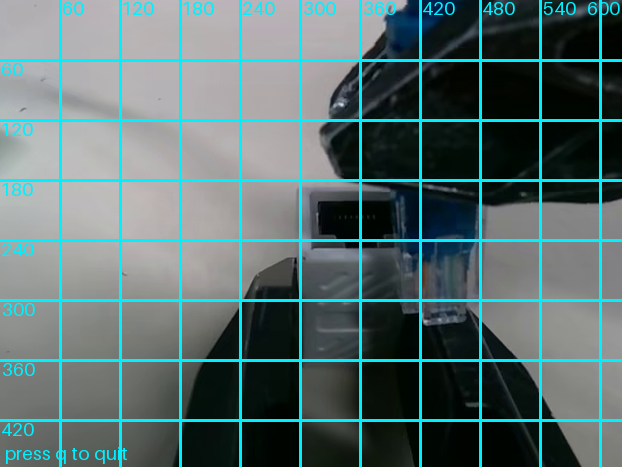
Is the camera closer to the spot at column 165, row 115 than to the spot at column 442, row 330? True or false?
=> false
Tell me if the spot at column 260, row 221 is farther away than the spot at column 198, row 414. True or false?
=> true
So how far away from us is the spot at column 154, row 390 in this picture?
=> about 0.086 m
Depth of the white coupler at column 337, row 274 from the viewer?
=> about 0.079 m
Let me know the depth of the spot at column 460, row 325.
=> about 0.072 m
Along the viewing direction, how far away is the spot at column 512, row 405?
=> about 0.060 m
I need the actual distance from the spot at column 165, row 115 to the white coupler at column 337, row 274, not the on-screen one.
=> about 0.093 m
